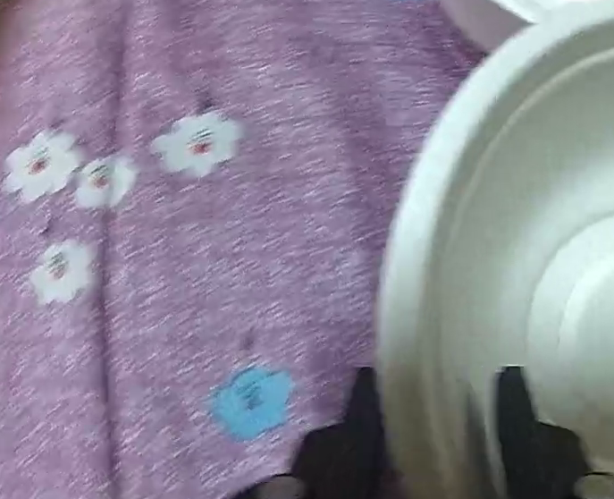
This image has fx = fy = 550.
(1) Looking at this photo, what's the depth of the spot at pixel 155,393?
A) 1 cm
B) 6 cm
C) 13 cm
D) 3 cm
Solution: C)
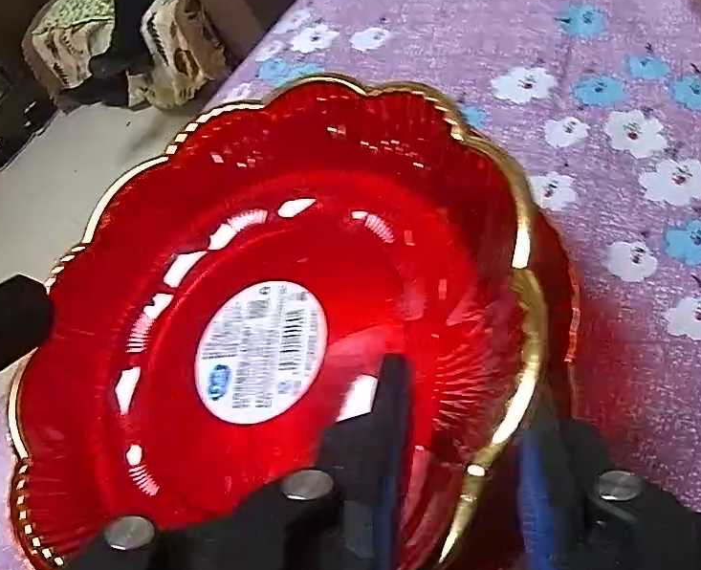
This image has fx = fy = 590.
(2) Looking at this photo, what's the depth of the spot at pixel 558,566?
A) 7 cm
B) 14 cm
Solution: A)
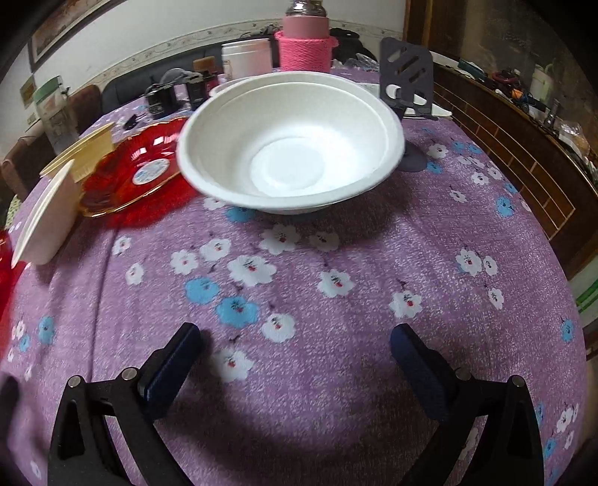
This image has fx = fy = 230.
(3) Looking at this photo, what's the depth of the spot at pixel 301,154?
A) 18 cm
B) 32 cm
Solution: A)
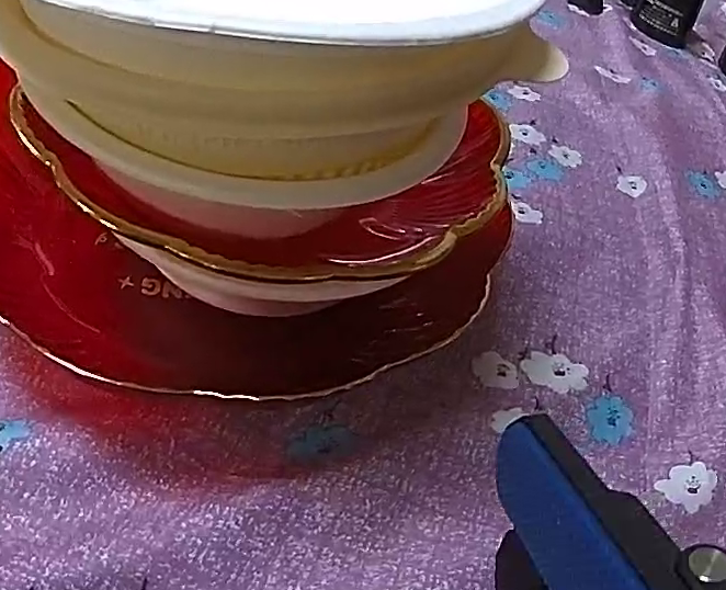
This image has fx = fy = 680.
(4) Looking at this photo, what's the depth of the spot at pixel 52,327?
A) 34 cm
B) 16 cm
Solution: B)
